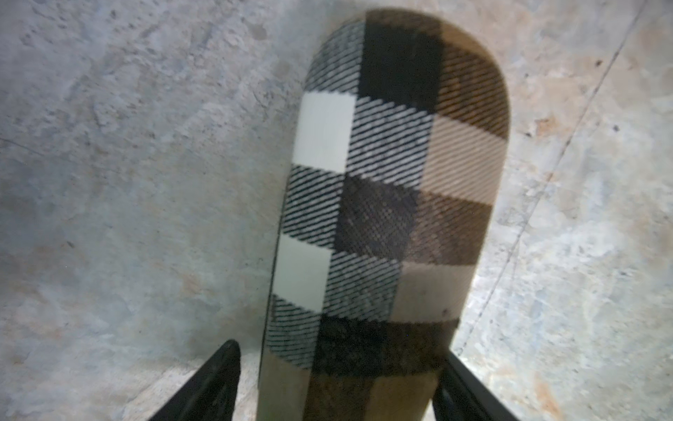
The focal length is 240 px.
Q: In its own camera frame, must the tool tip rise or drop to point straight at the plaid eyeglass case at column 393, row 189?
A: up
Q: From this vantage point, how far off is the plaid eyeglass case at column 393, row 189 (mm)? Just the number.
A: 55
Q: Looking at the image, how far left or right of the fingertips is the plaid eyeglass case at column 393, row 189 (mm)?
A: right 14
